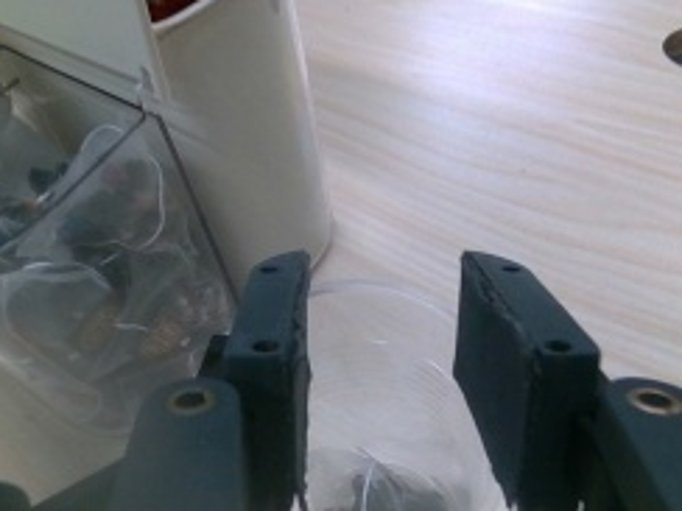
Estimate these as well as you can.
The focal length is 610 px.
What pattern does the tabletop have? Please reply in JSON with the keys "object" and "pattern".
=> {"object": "tabletop", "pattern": "pale wood grain"}
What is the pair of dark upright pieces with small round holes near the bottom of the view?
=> They are the jaws of a gripper.
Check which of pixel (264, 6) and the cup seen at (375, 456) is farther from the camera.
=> the cup seen at (375, 456)
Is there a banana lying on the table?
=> No, there isn't.
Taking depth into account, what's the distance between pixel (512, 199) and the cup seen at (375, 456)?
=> about 14.0 cm
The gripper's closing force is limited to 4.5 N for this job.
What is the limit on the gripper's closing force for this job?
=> 4.5 N
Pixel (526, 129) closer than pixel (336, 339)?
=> no
